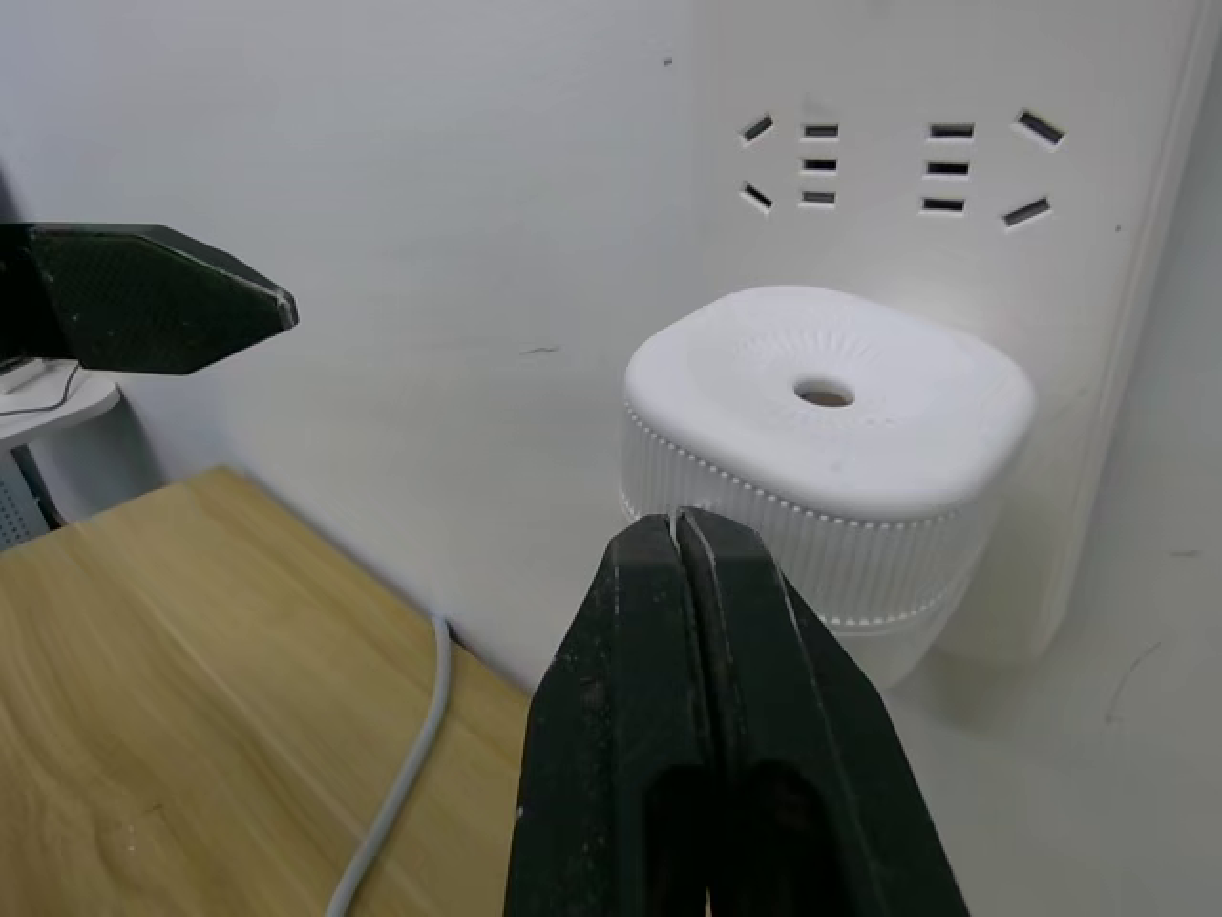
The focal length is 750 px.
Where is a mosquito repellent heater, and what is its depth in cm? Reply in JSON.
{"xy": [827, 459], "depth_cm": 10.6}
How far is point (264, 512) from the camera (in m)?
0.540
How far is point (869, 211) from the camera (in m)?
0.149
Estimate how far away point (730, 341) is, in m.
0.130
